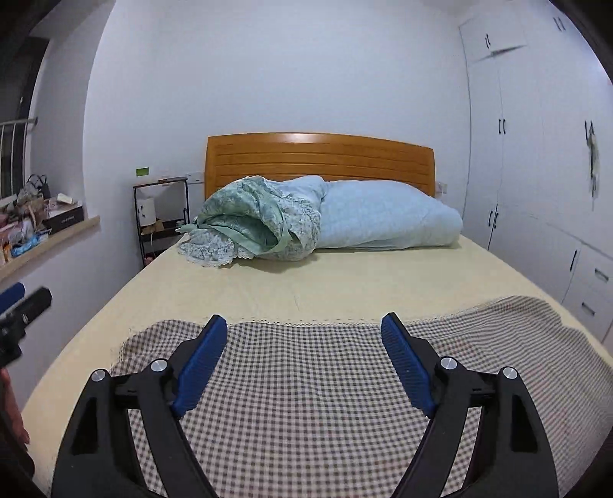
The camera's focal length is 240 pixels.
- Compared to the spot at (x=106, y=195), how much farther from the lens is the spot at (x=248, y=103)?
A: 0.4 meters
B: 0.6 meters
- A
- Compared to the spot at (x=366, y=416), how much farther from the lens is the spot at (x=189, y=215)?
A: 1.3 meters
B: 0.6 meters
- A
- Depth estimate for the spot at (x=432, y=85), please.
A: 5.9 meters
B: 2.9 meters
C: 1.4 meters
- C
